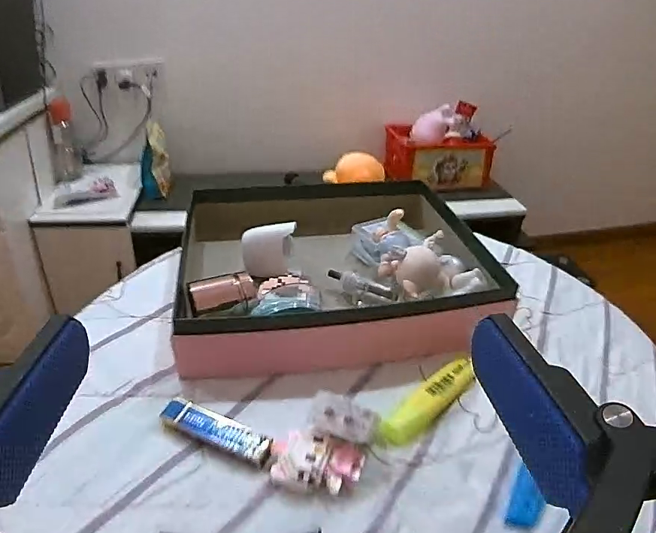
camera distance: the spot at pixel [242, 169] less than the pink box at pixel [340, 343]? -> no
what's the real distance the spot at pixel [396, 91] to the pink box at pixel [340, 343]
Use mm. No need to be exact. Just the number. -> 1311
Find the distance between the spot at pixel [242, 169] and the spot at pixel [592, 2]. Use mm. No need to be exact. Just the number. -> 1544
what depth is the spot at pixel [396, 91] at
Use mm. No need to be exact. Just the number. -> 1474
